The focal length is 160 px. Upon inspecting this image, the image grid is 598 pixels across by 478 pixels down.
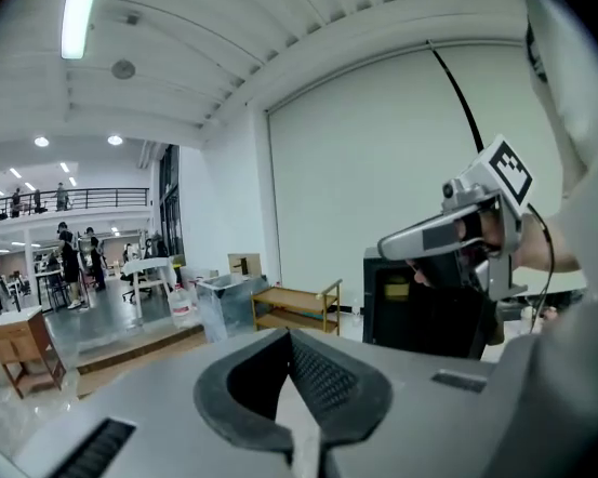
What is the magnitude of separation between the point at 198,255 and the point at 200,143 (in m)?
1.861

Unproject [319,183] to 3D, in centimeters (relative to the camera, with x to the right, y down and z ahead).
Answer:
(18.2, -48.7, 139.3)

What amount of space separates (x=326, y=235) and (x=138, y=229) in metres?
6.888

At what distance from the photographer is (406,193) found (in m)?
1.034

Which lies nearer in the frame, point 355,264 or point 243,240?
point 355,264

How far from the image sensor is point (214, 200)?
6.691 ft

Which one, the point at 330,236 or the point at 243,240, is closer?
the point at 330,236

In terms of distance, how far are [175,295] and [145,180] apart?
663.5 centimetres

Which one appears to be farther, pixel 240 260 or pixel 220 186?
pixel 220 186

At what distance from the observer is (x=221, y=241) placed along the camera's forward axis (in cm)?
201.8

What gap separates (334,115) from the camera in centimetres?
125.2

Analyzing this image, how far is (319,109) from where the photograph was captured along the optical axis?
132.0 cm

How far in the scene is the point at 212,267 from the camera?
222.5 centimetres

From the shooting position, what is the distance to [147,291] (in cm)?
258.3

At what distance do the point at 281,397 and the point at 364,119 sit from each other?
2.251 meters

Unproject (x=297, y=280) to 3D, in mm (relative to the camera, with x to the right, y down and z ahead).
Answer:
(-9, 413, 1584)

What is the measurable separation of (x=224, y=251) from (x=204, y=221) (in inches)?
27.18

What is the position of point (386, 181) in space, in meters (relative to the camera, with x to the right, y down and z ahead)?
(0.640, -0.424, 1.098)

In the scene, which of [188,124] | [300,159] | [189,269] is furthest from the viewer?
[189,269]

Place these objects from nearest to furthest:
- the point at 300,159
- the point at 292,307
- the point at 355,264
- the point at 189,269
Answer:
1. the point at 292,307
2. the point at 355,264
3. the point at 300,159
4. the point at 189,269

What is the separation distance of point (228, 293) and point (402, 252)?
128.5 centimetres

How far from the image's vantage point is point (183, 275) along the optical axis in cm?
269.1

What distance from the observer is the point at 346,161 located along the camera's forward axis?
1.245m
